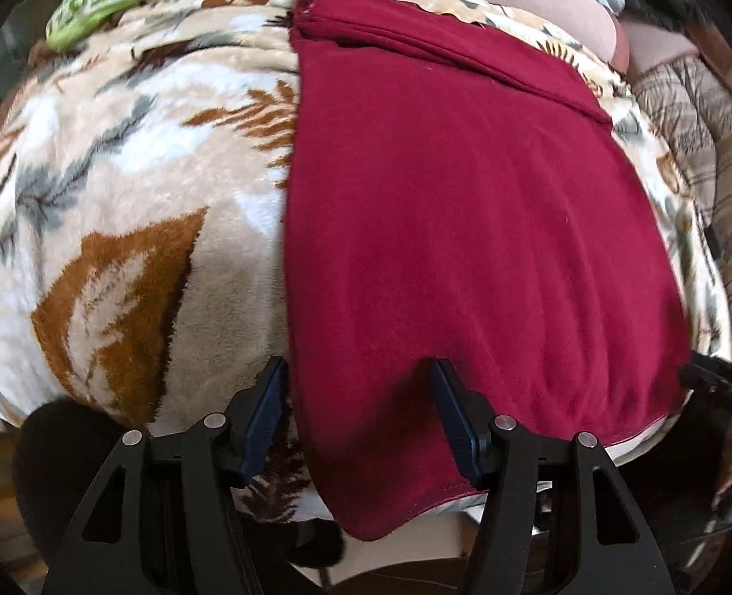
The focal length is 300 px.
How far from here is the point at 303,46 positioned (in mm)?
168

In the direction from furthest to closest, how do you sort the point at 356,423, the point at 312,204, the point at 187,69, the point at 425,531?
the point at 425,531
the point at 187,69
the point at 312,204
the point at 356,423

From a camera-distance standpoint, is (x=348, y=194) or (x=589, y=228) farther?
(x=589, y=228)

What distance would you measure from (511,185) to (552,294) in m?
0.071

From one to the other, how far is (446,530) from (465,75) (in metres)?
0.718

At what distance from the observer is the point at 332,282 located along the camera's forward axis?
0.111m

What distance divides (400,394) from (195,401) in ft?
0.292

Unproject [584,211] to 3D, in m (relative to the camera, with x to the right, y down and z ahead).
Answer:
(0.162, -0.063, 0.169)

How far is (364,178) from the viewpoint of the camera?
5.33 inches

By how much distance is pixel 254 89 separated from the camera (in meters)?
0.158

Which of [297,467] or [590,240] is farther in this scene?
[590,240]

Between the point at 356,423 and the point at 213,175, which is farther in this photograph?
the point at 213,175

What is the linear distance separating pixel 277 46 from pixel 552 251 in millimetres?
263

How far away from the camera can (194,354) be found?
114 mm

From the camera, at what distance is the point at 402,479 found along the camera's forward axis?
0.096 meters

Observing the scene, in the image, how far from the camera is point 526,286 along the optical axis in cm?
13.9

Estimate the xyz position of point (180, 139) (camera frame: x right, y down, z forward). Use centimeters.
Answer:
(-11.1, -9.5, 13.5)

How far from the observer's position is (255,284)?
125 mm

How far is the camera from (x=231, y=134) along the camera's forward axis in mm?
142

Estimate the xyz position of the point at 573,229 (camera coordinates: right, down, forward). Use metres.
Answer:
(0.137, -0.044, 0.157)

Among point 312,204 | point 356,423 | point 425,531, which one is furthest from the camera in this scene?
point 425,531

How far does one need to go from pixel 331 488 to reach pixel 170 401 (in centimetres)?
8.1

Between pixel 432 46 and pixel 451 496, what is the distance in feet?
1.049
